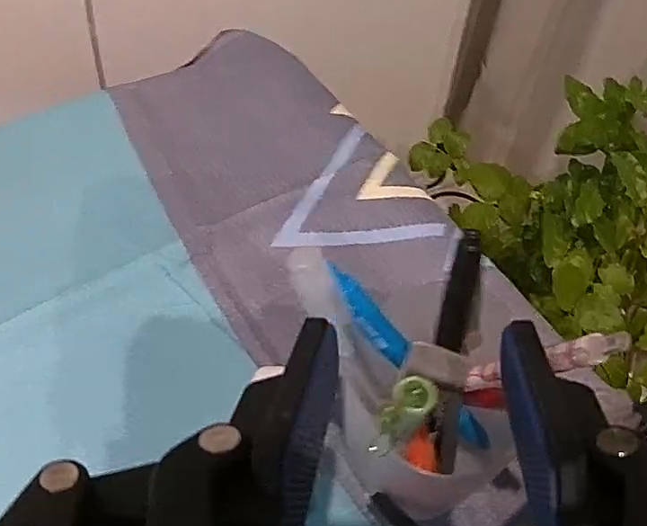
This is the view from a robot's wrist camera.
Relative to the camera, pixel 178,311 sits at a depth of 0.300 metres.
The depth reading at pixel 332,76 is 0.742 metres.
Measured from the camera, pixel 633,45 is 0.585 metres away.
